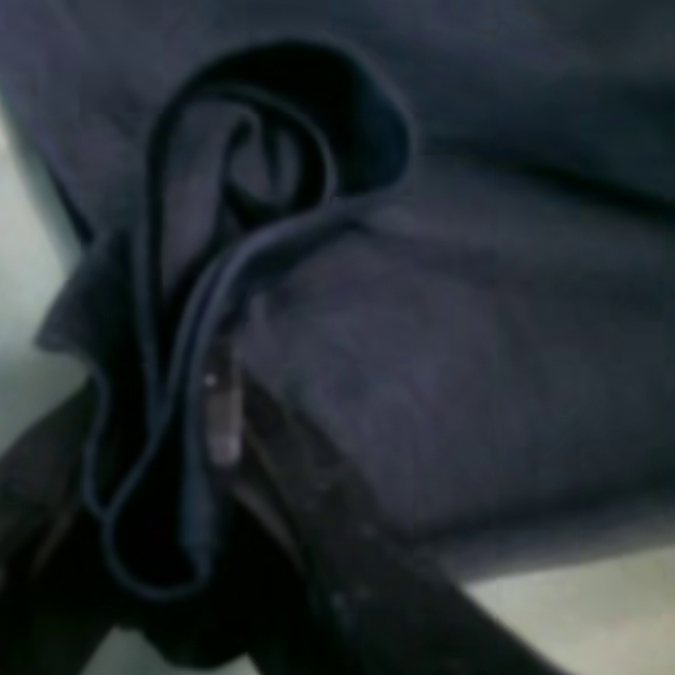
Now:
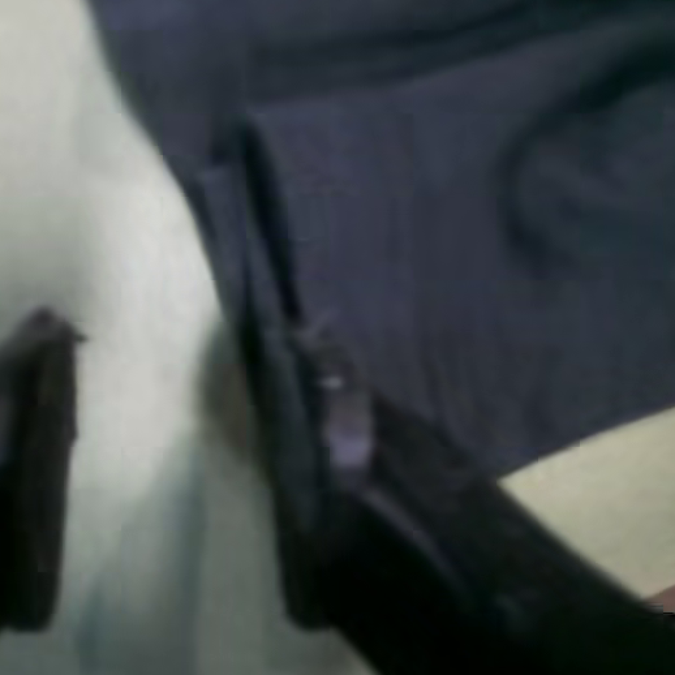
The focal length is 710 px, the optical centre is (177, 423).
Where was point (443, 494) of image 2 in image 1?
on the gripper
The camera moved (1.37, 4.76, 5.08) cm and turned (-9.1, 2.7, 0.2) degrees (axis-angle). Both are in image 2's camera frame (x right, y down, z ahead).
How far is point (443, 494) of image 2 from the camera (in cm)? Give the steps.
Match in image 1: it moves with the camera, so can't triangulate
Estimated depth ≈ 7.4 cm
